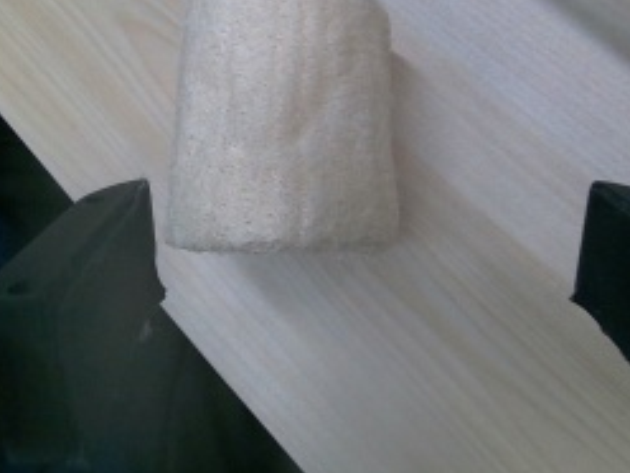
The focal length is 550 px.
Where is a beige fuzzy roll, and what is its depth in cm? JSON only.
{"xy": [283, 184], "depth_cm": 13.4}
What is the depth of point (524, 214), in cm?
17.2
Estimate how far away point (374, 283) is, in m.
0.188
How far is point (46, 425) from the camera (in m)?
0.065
